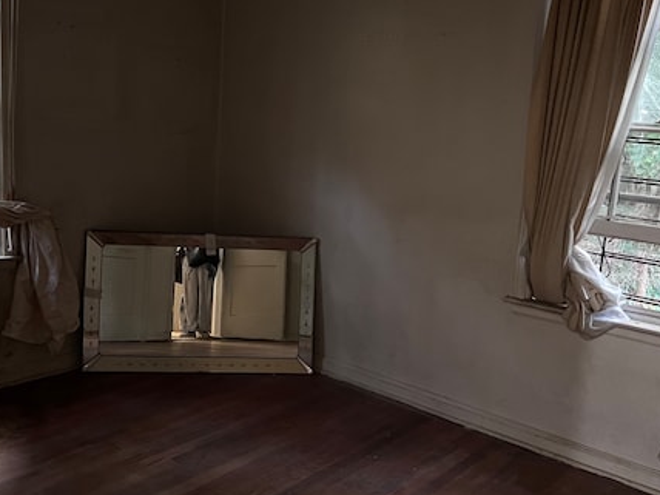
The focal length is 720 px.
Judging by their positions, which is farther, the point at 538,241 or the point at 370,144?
the point at 370,144

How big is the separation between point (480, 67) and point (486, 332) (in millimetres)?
1268

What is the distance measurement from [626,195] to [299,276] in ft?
5.92

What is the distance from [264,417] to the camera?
354 cm

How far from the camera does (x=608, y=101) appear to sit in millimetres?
2964

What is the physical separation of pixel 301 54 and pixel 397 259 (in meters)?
1.31

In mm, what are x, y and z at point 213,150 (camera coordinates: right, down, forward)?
(-745, -621, 4551)

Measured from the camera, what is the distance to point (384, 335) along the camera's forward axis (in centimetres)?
394

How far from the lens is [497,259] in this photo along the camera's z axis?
347 cm

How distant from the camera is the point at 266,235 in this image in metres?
4.37

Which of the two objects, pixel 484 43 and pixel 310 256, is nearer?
pixel 484 43

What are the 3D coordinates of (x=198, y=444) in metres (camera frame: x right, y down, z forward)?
(-0.59, 0.88, 3.20)

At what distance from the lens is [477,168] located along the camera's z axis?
3.49m

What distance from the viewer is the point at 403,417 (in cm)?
368

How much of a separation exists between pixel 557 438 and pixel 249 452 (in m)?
1.40

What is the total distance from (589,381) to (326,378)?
4.81 feet

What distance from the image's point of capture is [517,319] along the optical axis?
11.3 feet

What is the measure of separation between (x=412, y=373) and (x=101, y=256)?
5.96 ft

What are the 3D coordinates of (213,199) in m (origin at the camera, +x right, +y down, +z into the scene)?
(-0.76, -0.31, 4.62)

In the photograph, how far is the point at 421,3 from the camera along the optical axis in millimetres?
3593

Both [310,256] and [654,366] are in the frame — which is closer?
[654,366]
